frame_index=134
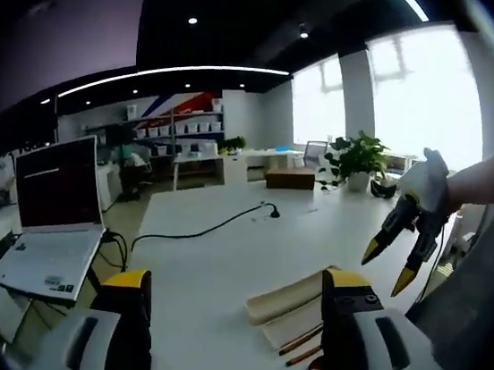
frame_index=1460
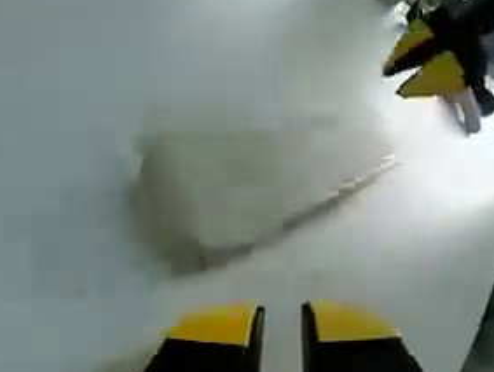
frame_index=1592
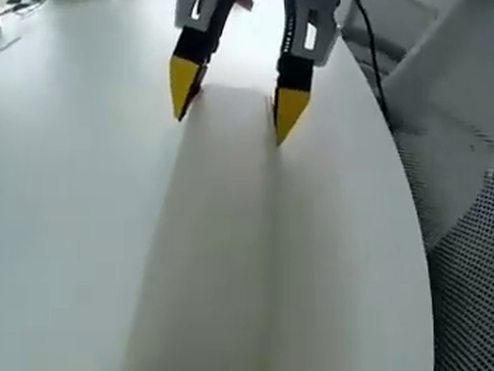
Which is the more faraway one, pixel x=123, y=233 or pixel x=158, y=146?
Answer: pixel x=158, y=146
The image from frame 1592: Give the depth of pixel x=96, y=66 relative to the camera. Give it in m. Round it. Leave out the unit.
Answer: 0.3
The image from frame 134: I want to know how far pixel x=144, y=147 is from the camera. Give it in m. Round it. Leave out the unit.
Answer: 4.8
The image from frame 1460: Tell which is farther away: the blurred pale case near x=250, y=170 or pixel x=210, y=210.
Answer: blurred pale case near x=250, y=170
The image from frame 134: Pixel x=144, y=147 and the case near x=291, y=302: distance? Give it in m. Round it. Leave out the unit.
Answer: 5.6
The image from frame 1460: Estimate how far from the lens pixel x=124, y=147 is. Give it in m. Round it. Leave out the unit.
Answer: 0.2
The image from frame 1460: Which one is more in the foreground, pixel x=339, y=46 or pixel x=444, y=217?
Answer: pixel x=444, y=217
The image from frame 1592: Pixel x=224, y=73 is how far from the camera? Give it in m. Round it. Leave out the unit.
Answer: 0.3
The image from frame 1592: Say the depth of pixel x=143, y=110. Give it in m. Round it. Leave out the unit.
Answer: 0.2
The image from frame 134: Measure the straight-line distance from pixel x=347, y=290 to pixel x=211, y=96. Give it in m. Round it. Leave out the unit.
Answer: 6.1
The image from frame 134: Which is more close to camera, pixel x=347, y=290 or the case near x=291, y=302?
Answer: pixel x=347, y=290
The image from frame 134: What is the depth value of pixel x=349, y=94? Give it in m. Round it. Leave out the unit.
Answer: 2.6
